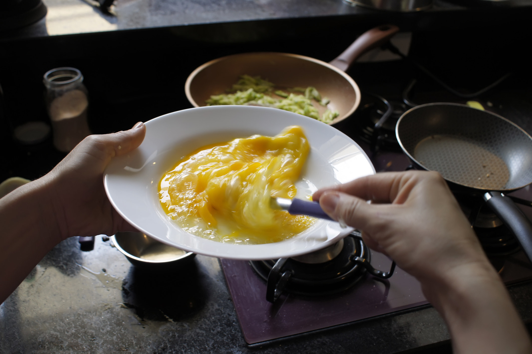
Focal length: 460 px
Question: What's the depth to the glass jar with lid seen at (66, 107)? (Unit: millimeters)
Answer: 595 mm

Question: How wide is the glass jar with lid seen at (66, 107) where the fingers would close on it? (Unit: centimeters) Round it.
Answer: 5 cm

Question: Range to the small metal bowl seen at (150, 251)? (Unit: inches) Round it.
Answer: 20 in

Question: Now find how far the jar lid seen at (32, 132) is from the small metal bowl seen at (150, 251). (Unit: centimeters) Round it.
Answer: 27 cm

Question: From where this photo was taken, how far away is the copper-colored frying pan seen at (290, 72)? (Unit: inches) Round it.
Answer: 27 in

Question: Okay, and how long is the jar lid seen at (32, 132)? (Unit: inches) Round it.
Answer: 2 in

